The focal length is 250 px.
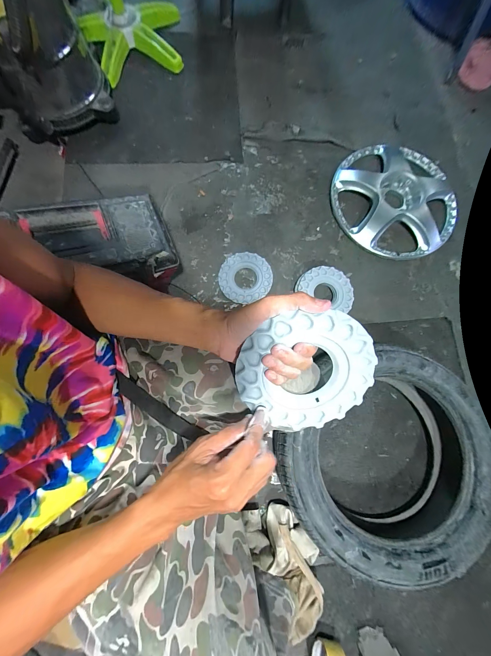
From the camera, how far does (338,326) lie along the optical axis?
284 mm

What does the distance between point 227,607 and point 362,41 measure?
1.629 meters

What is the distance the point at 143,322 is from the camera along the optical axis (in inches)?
12.66

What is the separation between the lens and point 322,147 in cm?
92.6

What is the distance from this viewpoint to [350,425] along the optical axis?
72.3 centimetres

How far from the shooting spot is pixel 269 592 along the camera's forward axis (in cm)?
38.1

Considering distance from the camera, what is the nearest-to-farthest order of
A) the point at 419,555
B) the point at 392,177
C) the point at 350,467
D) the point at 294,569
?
the point at 419,555
the point at 294,569
the point at 350,467
the point at 392,177

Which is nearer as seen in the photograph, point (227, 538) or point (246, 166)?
point (227, 538)

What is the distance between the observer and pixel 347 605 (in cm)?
64.0

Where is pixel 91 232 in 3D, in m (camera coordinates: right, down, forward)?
(-0.345, -0.215, 0.568)

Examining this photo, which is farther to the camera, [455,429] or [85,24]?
[85,24]

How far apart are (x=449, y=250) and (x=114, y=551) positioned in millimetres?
1152

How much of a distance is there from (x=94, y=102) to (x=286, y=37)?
2.515 ft

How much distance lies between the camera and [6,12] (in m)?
0.547

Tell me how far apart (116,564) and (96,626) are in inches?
3.38

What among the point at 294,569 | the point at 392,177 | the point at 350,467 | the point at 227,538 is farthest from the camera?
the point at 392,177

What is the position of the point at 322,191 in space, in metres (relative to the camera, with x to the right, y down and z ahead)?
(0.265, -0.473, 0.877)

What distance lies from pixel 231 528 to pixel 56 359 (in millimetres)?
329

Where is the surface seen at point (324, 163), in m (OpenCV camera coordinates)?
(0.285, -0.589, 0.908)

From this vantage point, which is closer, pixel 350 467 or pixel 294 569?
pixel 294 569

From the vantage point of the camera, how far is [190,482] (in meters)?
0.260

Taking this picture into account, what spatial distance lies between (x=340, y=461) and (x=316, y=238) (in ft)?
2.256

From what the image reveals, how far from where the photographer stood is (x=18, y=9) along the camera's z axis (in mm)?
536
